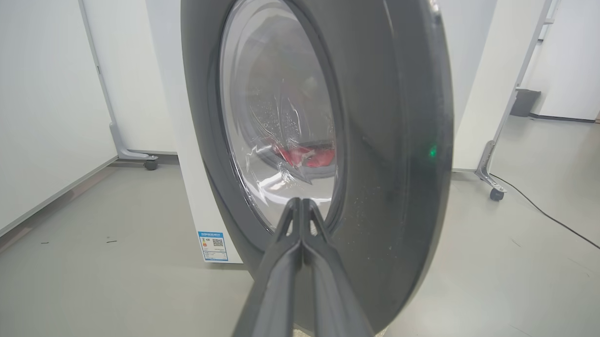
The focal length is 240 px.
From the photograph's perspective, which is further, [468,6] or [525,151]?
[525,151]

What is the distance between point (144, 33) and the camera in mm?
719

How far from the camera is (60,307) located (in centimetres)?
46.8

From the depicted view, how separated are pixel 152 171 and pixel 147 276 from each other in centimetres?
49.1

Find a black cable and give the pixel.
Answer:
(559, 222)

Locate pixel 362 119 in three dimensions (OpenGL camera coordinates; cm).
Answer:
(3.0, 2.3, -11.1)

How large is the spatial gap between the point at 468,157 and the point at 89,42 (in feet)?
4.89

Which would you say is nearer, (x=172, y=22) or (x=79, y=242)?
(x=172, y=22)

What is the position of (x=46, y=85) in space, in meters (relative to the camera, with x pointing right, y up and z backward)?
(-0.716, 0.234, -0.620)

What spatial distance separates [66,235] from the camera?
0.63m

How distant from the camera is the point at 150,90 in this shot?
812 mm

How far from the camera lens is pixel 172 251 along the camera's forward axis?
0.62 metres

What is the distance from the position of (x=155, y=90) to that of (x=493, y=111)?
4.177ft

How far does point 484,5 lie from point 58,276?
994 mm

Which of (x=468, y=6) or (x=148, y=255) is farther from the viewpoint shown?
(x=148, y=255)

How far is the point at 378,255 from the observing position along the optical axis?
0.12 m

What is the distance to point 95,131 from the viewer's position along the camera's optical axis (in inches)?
31.99

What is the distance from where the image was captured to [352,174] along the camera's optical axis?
0.12 meters
